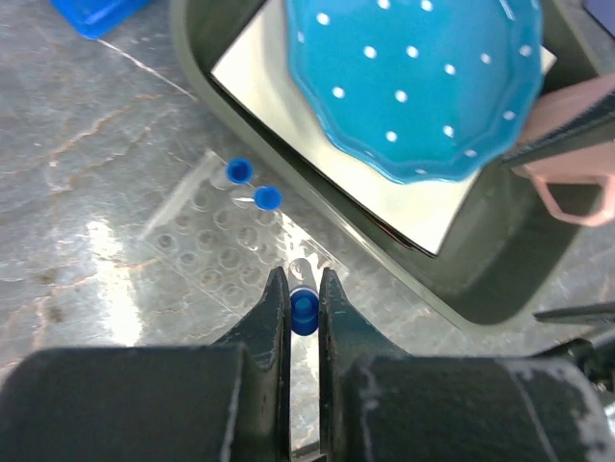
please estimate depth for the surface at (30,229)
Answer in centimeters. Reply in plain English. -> The camera's distance to the surface at (30,229) comes out to 24.1 cm.
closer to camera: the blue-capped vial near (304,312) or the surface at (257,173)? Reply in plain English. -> Out of the blue-capped vial near (304,312) and the surface at (257,173), closest to the camera is the blue-capped vial near (304,312).
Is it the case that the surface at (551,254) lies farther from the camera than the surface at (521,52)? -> Yes
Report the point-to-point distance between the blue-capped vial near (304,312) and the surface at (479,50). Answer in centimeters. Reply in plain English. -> Going straight from the blue-capped vial near (304,312) to the surface at (479,50) covers 25.8 cm.
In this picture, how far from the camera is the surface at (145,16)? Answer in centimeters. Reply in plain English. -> Seen from the camera, the surface at (145,16) lies at a depth of 25.4 cm.
